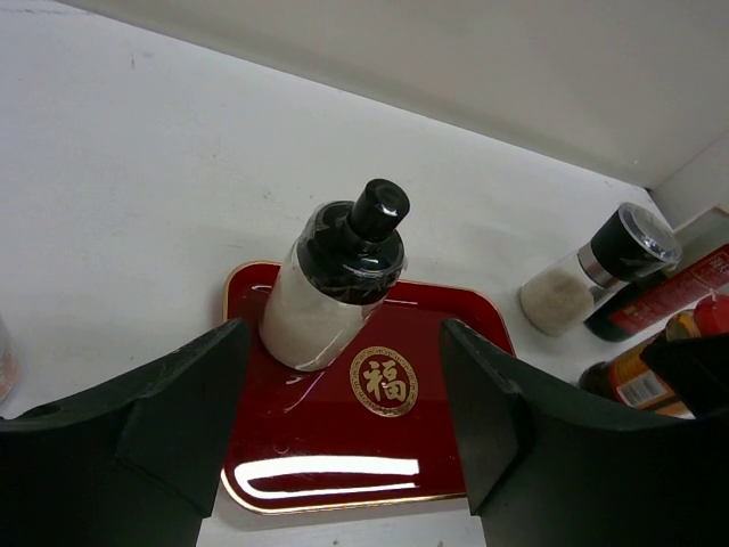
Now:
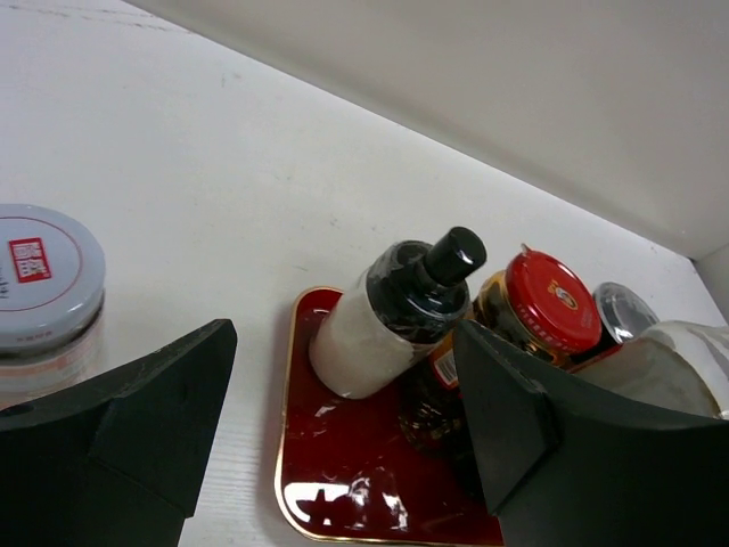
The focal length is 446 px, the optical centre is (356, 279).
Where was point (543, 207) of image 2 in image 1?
[492, 155]
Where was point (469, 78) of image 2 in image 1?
[396, 29]
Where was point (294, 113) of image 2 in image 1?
[216, 87]
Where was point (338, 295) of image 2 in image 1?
[277, 268]
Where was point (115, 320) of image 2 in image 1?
[32, 324]
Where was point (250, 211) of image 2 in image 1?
[174, 194]
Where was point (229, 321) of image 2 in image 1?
on the gripper
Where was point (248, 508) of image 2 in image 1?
hidden
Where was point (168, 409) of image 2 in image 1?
on the gripper
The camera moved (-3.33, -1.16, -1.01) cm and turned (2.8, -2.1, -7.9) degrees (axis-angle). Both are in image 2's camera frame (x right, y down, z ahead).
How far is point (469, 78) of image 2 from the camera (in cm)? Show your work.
Same point in image 1: (396, 29)
Lens distortion: small
Without the rotation = (396, 29) rotated by (-2.8, 2.1, 7.9) degrees = (443, 64)
Disparity in x = 443 - 469 = -26 px
Pixels from centre = 443 - 356 = 87 px
Depth = (focal length * move right - pixels from centre * move ahead) / disparity = (446 * (-3.33) - 87 * (-1.01)) / (-26) = (-1485.18 - (-87.87)) / (-26) = -1397.31 / (-26) = 53.7 cm
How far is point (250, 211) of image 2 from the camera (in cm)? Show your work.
Same point in image 1: (174, 194)
Lens distortion: small
Without the rotation = (174, 194) rotated by (-2.8, 2.1, 7.9) degrees = (206, 195)
Disparity in x = 206 - 250 = -44 px
Pixels from centre = 206 - 356 = -150 px
Depth = (focal length * move right - pixels from centre * move ahead) / disparity = (446 * (-3.33) - (-150) * (-1.01)) / (-44) = (-1485.18 - 151.5) / (-44) = -1636.68 / (-44) = 37.2 cm
